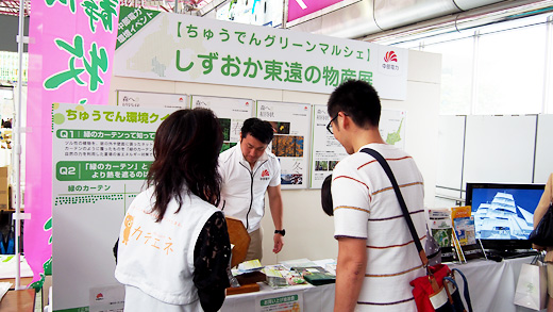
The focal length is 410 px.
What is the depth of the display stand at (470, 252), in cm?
256.8
